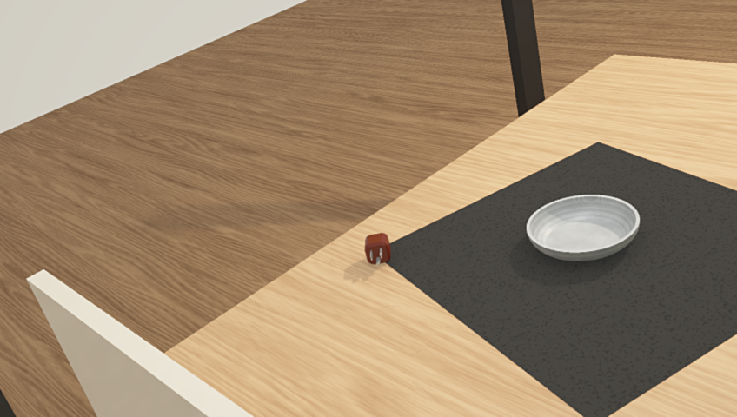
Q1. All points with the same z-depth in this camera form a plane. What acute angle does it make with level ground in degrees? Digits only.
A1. 63

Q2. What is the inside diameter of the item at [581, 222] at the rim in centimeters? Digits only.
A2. 12.5

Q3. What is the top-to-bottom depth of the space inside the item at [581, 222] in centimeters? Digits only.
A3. 2.4

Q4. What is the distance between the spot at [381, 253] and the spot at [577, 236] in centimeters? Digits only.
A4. 24.5

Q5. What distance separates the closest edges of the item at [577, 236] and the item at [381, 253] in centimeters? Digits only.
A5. 17.7

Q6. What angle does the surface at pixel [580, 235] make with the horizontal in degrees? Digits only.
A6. 0

